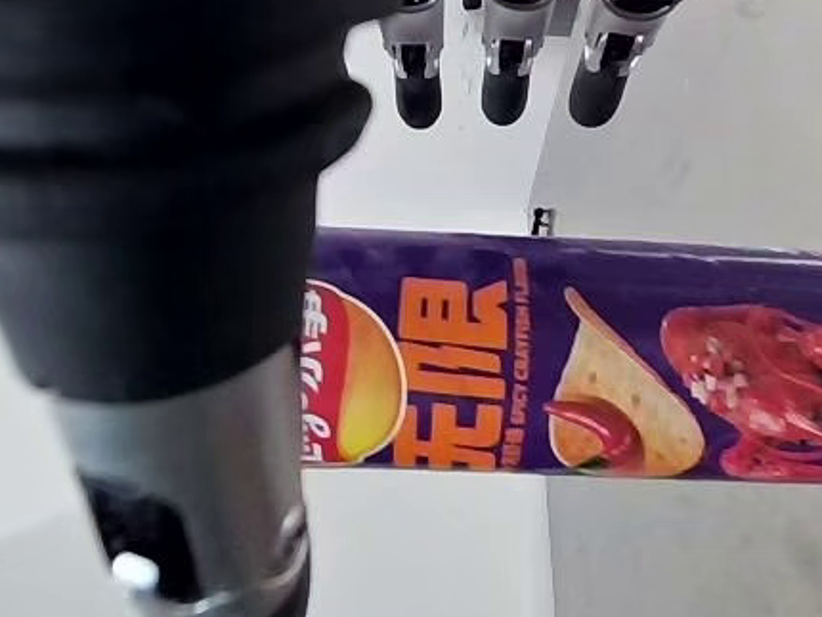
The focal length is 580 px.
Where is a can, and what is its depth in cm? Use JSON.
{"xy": [459, 350], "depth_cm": 12.4}
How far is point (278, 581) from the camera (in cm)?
7.9
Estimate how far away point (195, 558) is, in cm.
7.1
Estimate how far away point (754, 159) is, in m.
0.276
